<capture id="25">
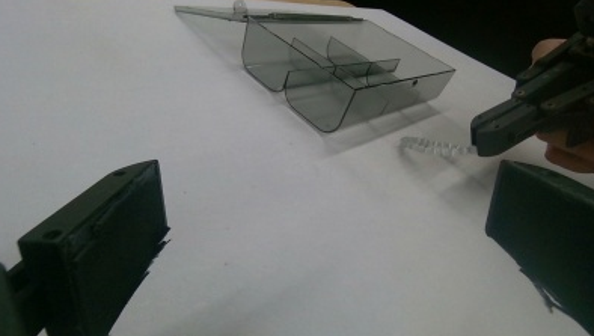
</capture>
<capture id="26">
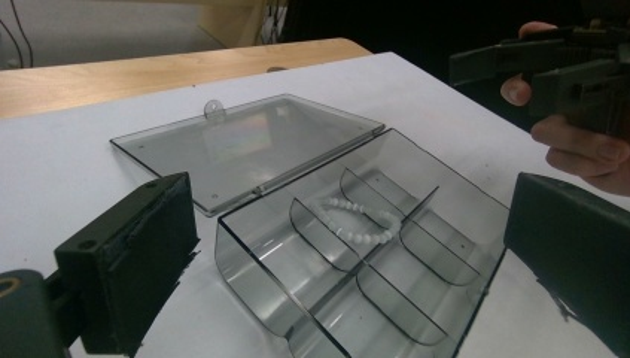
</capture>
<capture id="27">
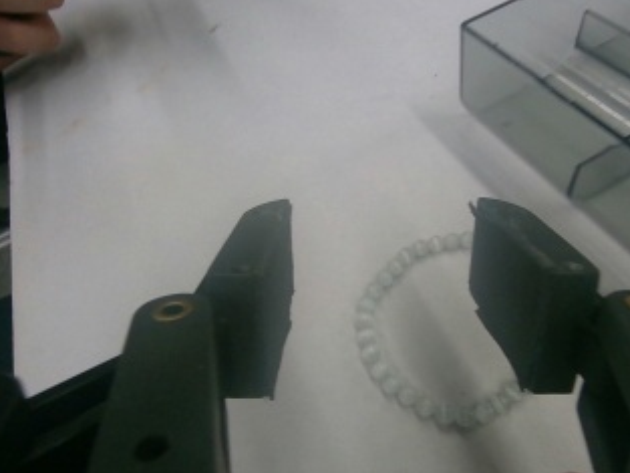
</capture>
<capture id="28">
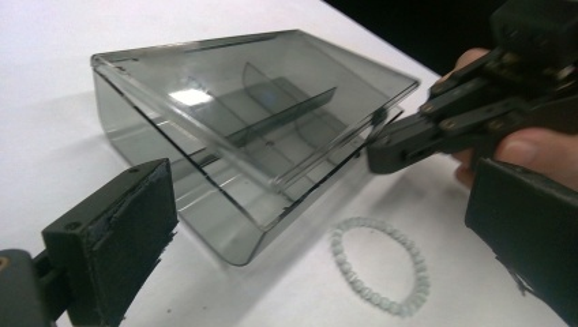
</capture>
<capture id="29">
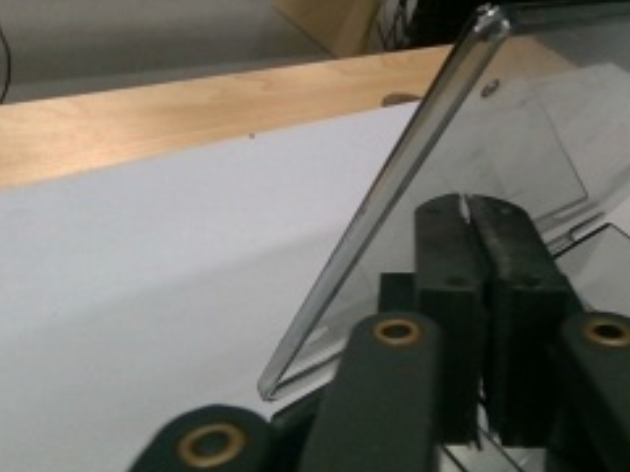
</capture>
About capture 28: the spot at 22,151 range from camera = 15 centimetres
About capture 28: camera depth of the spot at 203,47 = 20 centimetres
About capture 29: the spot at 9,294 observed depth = 23 centimetres
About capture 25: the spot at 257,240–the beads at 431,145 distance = 19 centimetres
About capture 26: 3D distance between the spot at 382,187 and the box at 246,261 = 17 centimetres
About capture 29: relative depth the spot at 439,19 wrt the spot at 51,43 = -33 centimetres
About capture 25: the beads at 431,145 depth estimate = 29 centimetres
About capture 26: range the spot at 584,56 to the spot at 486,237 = 15 centimetres
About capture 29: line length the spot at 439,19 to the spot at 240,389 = 138 centimetres
